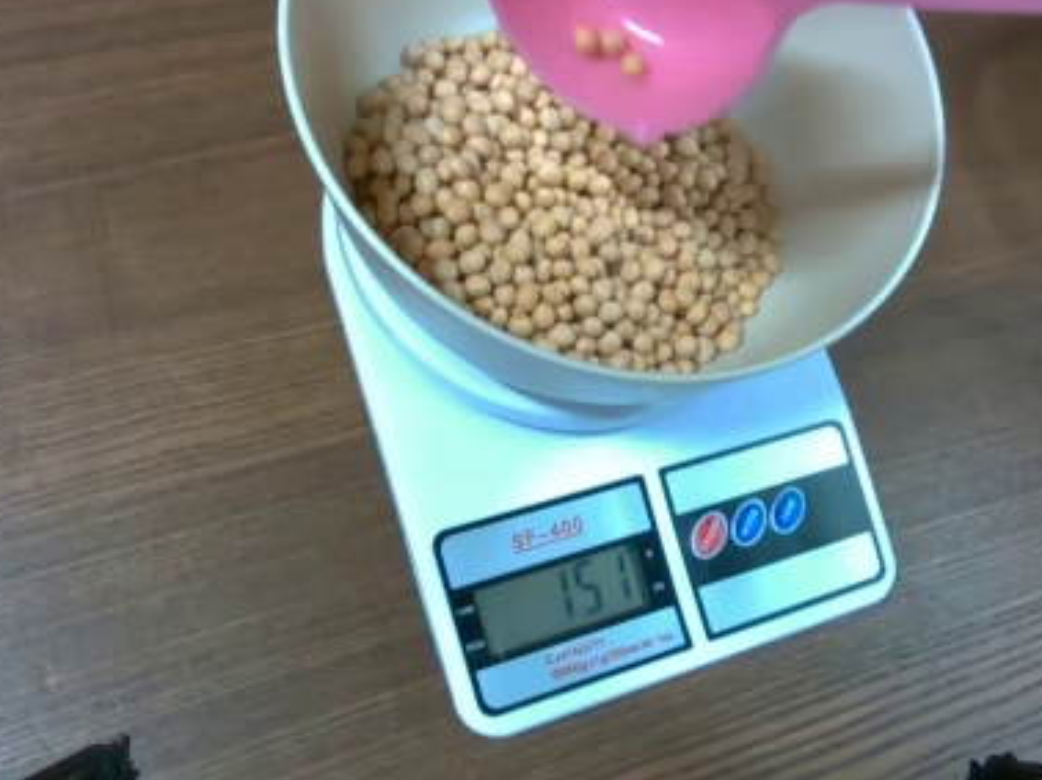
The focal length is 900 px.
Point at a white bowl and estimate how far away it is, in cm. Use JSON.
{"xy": [842, 108], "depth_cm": 26.2}
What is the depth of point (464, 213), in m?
0.236
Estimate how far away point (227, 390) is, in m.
0.276
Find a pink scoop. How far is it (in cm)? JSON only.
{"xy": [701, 28], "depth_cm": 19.7}
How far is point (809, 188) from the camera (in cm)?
27.3
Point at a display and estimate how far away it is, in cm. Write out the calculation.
Pixel: (566, 596)
Opposite edges: (484, 625), (641, 573)
Size in the image = √((641 - 484)² + (625 - 573)²) = 165 px
Physical size ≈ 5.0 cm
Depth = focal length · physical size / size in the image = 900 · 5.0 / 165 = 27.3 cm
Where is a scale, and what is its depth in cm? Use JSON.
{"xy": [640, 538], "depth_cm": 27.5}
